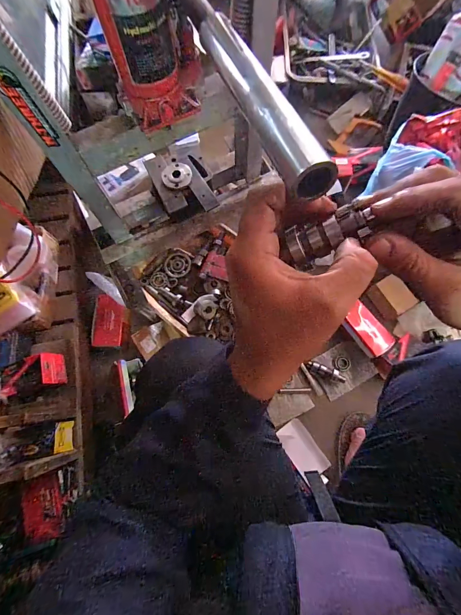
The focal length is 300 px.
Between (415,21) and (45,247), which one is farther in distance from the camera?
(415,21)

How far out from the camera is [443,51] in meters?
0.681

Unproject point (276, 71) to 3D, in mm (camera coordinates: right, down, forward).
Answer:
(139, -711, 894)

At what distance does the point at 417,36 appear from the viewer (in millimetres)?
945

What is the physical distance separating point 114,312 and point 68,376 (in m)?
0.185

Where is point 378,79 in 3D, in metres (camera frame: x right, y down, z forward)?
(0.442, -0.683, 0.892)

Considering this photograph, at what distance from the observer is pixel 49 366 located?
0.527 m

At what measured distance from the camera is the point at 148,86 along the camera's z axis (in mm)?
356

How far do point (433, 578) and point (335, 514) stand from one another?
23.3 cm

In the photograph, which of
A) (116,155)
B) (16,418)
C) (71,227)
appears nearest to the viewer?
(116,155)

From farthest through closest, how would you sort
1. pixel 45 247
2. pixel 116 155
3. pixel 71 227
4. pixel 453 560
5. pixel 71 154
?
pixel 71 227, pixel 45 247, pixel 116 155, pixel 71 154, pixel 453 560

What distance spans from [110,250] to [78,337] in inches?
8.03

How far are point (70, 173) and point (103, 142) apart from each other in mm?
64

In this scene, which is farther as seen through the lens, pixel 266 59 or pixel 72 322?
pixel 266 59

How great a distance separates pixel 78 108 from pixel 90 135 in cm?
55.3

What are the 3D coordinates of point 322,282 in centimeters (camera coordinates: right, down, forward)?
(5.7, -1.5, 18.3)

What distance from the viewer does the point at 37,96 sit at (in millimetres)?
322

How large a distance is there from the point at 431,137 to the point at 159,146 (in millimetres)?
520

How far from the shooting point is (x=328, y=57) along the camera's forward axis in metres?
0.918

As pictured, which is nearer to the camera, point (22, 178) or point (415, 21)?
point (22, 178)

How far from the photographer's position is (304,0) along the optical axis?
1.039 meters

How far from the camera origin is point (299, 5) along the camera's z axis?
1.020 m

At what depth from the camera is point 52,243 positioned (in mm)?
673
